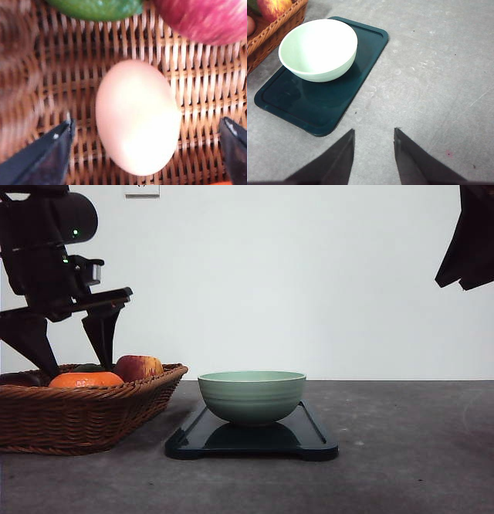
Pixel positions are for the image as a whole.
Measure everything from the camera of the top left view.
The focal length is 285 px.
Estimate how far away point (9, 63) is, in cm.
14.4
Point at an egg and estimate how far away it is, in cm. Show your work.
Position in the image: (137, 117)
Endpoints: (138, 60), (138, 175)
Size in the image = 175 - 60 = 115 px
True size ≈ 5.9 cm
Depth = focal length · true size / size in the image = 285 · 5.9 / 115 = 14.6 cm
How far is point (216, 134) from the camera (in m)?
0.18
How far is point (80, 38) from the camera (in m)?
0.17
